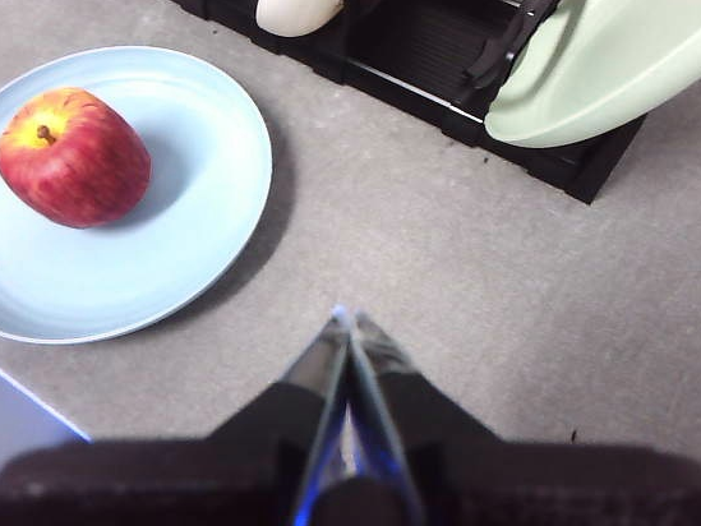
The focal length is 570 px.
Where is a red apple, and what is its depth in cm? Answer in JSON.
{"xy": [73, 157], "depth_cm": 28.8}
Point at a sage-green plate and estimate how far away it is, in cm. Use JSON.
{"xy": [626, 40], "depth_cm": 32.7}
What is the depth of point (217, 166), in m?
0.357
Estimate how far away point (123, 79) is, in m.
0.384
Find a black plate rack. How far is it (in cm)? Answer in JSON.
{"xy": [418, 35], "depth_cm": 41.0}
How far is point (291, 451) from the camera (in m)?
0.067
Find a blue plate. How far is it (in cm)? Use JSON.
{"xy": [188, 206], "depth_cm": 34.5}
